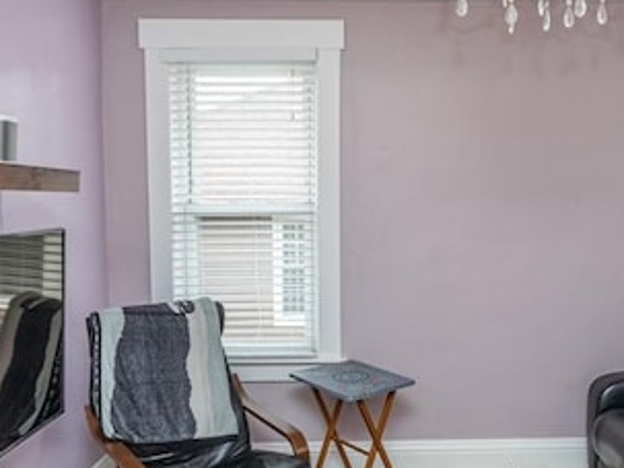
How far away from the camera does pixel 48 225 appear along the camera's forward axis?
2.89 meters

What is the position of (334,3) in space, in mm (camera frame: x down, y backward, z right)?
(-1161, -3270, 133)

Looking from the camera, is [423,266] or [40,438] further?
[423,266]

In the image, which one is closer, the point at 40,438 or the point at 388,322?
the point at 40,438

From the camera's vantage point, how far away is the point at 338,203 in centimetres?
332

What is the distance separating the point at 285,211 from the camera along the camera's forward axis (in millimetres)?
3364

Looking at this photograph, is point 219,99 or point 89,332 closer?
point 89,332

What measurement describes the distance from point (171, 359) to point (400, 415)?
1224mm

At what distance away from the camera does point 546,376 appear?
3267mm

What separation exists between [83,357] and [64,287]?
1.46ft

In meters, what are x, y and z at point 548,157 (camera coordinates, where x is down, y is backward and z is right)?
(-0.40, -3.21, 1.25)

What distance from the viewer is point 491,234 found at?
3266 millimetres

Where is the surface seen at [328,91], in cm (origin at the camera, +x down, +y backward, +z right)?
(-72, -328, 10)

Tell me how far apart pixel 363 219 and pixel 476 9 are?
3.99ft

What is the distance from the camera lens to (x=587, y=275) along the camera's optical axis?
3.22m

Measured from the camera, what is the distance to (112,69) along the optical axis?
11.2 feet

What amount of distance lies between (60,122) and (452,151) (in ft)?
6.01

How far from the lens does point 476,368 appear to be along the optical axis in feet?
10.8

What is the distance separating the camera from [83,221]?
3228 mm

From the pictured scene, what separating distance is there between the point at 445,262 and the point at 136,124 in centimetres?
173

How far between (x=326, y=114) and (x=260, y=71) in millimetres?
406
